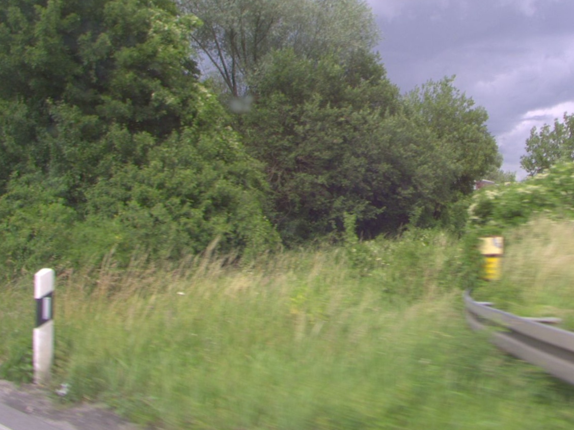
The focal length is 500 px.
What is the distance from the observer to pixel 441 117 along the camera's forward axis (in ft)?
96.1

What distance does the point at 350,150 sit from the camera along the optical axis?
19444mm

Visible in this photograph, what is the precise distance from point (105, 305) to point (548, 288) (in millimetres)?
6370

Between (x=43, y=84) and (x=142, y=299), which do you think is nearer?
(x=142, y=299)

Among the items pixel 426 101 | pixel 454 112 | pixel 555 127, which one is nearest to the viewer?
pixel 426 101

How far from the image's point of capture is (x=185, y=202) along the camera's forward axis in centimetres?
1200

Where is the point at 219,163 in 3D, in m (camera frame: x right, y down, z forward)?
(-1.68, -1.27, 13.24)

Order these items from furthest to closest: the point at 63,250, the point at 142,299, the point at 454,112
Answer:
the point at 454,112, the point at 63,250, the point at 142,299

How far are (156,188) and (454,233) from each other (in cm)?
1624

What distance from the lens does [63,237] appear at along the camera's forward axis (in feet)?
32.7

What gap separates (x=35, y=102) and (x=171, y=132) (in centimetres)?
359

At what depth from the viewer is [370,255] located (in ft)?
41.4

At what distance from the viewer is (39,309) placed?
7862 millimetres

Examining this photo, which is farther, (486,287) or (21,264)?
(21,264)

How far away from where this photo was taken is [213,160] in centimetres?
1386

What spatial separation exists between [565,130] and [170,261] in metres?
40.3

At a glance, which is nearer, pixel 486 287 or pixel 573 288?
pixel 573 288

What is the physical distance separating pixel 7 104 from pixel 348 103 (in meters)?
11.1

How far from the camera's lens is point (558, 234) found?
610cm

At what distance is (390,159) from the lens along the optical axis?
2046 centimetres

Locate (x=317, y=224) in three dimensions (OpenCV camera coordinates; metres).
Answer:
(1.21, 0.35, 19.46)

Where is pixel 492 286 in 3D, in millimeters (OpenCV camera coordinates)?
(2446, 821, 5701)

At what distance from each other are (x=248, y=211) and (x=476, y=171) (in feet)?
72.1
